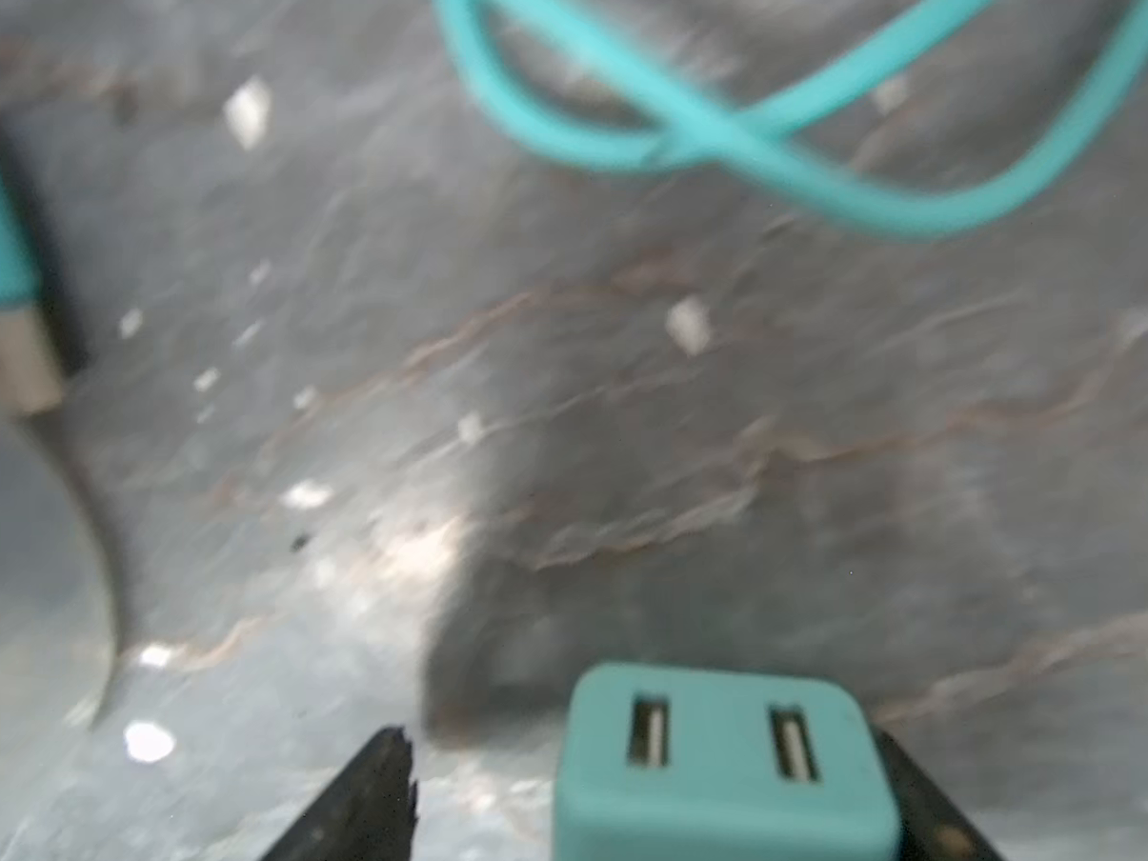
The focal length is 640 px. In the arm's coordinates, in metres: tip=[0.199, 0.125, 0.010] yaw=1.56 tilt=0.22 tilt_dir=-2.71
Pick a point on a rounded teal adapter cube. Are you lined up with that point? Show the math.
Rounded teal adapter cube: at (725, 827)
Spot straight below the gripper: (645, 736)
Error right in the picture ≈ 0.011 m
Error up in the picture ≈ 0.014 m (measured parallel to the ground, though from here the point appears below the landing spot)
Picture right, in the arm's axes = (cos(yaw), sin(yaw)) = (cos(1.56), sin(1.56)) = (0.011, 1.000)
Picture up, in the arm's axes = (-sin(yaw), cos(yaw)) = (-1.000, 0.011)
Move = error right · picture right + error up · picture up = 0.011 · (0.011, 1.000) + 0.014 · (-1.000, 0.011) = (-0.014, 0.011) m
Goal = tip + move = (0.199, 0.125) + (-0.014, 0.011) = (0.185, 0.136) m
Distance to move = √((-0.014)² + 0.011²) = 0.018 m
Lined up (within 0.02 m)? 0.018 < 0.02, so yes
